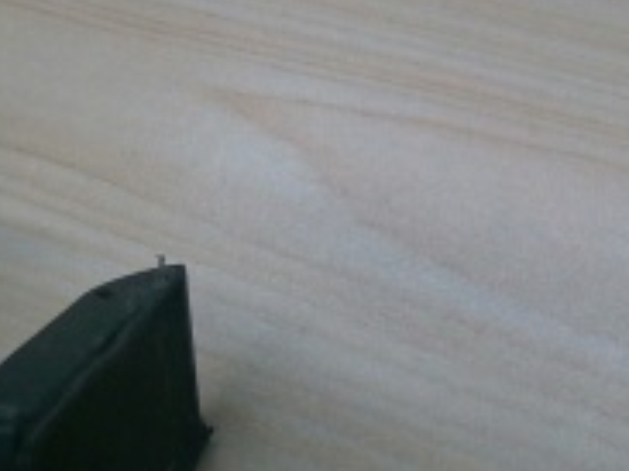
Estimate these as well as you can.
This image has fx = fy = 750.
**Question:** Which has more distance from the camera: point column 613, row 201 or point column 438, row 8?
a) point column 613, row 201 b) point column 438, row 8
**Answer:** b) point column 438, row 8

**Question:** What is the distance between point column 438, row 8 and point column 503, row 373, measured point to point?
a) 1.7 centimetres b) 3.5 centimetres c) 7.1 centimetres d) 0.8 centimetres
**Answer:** c) 7.1 centimetres

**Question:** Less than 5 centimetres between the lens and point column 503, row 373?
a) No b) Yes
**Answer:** a) No

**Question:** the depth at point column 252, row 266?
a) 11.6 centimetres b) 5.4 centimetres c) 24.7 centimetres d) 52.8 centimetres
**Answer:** a) 11.6 centimetres

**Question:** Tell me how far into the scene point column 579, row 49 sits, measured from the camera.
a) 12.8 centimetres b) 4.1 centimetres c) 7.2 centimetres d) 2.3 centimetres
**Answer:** a) 12.8 centimetres

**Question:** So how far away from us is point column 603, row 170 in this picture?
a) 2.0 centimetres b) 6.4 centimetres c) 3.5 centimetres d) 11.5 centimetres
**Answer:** d) 11.5 centimetres

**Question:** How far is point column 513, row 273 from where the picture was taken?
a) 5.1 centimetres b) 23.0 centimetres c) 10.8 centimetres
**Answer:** c) 10.8 centimetres

